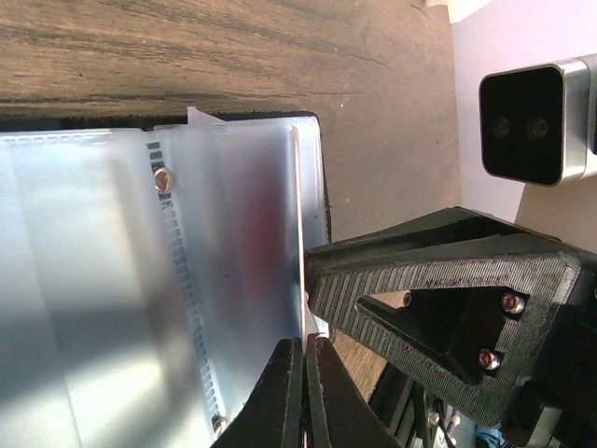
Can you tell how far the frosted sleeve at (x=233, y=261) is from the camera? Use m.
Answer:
0.104 meters
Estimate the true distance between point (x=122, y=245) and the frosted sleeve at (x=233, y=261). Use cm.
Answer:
3.4 centimeters
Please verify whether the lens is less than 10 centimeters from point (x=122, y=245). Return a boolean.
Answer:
true
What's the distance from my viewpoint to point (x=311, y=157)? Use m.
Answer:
0.133 meters
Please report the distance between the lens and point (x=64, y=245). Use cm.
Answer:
6.6 centimeters
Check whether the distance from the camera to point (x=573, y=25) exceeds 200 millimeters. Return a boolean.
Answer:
true
